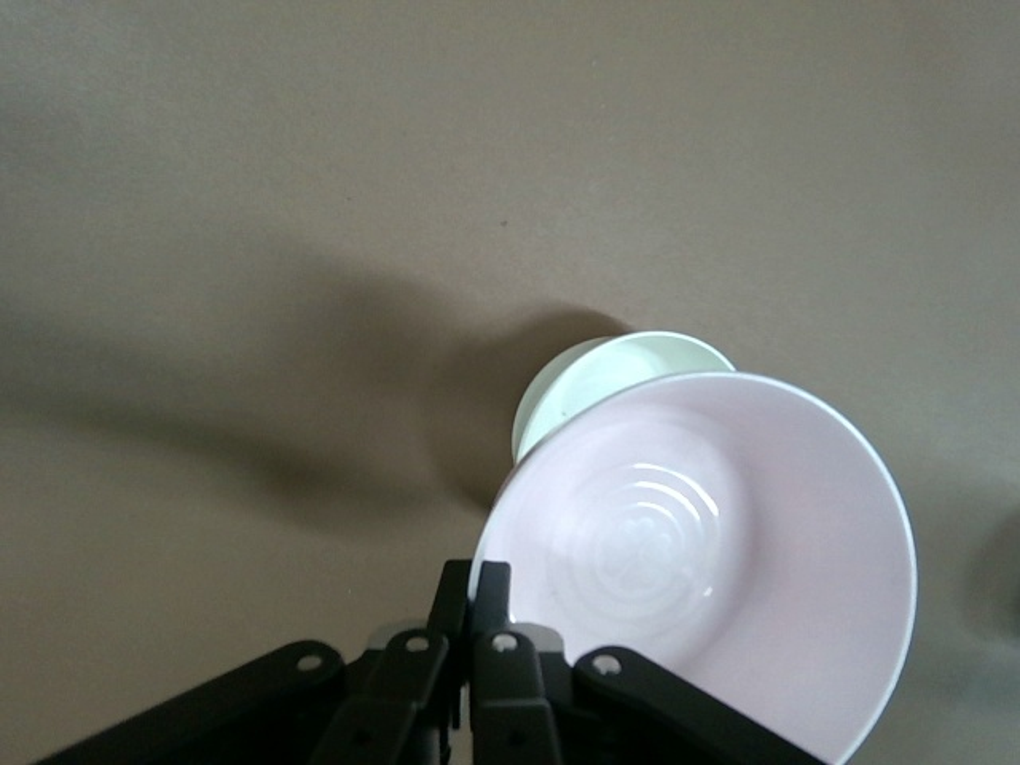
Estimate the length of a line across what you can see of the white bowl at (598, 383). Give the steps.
True span ≈ 9.0 cm
Edge pixels: (516, 417), (697, 339)
Apparent span = √((697 - 516)² + (417 - 339)²) = 197 px
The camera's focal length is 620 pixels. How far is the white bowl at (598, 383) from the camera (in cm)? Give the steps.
Distance from the camera = focal length · true span / apparent span = 620 · 9.0 / 197 = 28.3 cm
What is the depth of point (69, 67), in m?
0.217
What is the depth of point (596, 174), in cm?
28.0
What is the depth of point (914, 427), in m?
0.370
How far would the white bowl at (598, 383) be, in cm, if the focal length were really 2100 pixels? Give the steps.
Distance from the camera = focal length · true span / apparent span = 2100 · 9.0 / 197 = 95.9 cm
